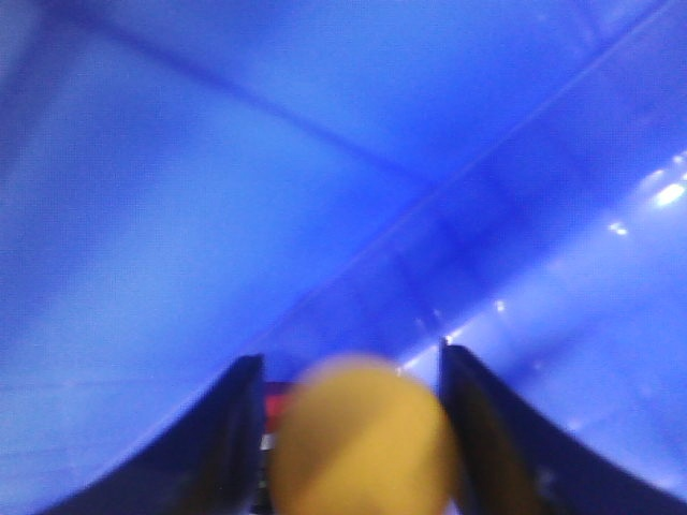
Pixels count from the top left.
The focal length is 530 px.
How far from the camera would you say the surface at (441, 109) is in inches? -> 6.0 inches
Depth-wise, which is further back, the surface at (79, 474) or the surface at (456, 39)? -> the surface at (79, 474)
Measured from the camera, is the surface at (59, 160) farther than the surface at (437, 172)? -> nope
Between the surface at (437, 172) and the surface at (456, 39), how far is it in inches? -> 2.1 inches
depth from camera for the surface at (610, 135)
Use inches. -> 6.2 inches
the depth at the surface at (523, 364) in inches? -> 6.4 inches
